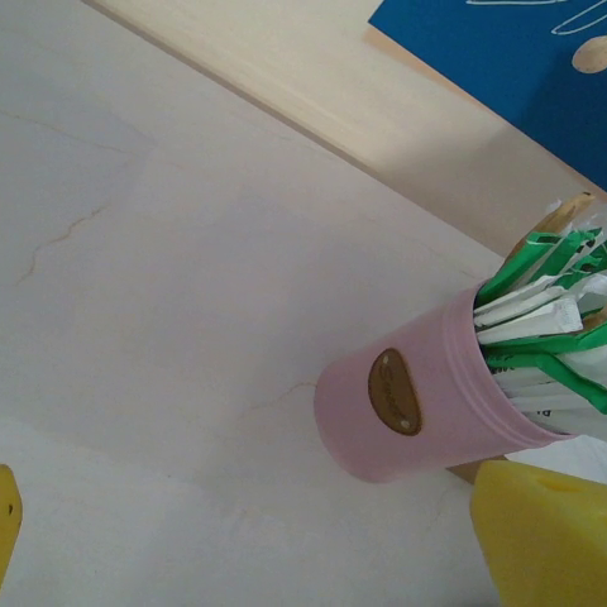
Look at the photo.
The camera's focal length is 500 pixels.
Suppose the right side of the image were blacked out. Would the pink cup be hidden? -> yes
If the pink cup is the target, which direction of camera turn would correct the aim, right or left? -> right
